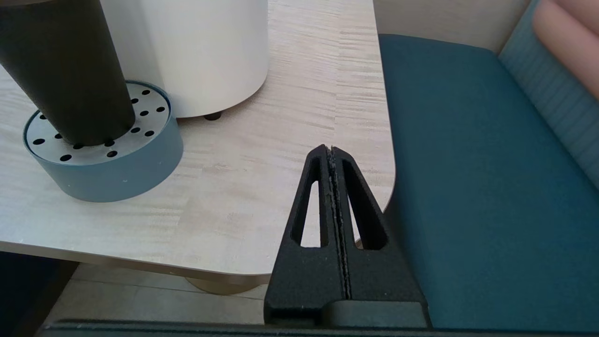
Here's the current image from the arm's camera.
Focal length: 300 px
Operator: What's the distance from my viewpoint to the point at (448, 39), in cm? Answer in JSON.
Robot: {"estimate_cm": 125.5}
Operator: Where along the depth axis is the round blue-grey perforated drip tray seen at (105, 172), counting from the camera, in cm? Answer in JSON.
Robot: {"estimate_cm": 24.2}
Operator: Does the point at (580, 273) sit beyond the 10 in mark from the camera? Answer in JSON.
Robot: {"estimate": true}
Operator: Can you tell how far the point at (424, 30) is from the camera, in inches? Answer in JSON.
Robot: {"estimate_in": 48.8}
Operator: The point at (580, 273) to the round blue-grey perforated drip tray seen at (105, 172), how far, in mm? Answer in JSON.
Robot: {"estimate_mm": 818}
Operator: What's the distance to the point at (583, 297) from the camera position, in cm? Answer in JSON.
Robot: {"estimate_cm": 55.4}
